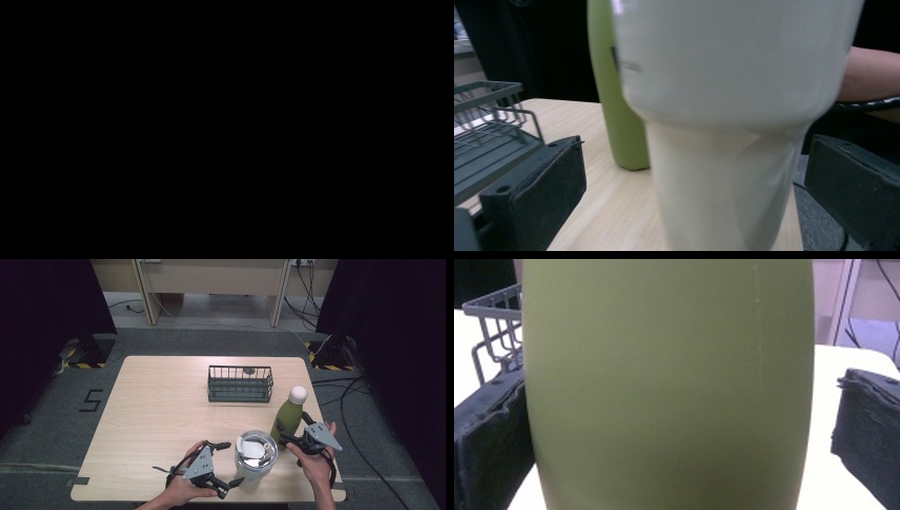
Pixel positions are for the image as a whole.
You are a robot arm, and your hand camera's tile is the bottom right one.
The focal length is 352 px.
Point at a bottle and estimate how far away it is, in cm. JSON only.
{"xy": [669, 347], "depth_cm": 5.2}
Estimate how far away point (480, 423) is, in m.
0.067
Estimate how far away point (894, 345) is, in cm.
147.1
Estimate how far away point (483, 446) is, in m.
0.067
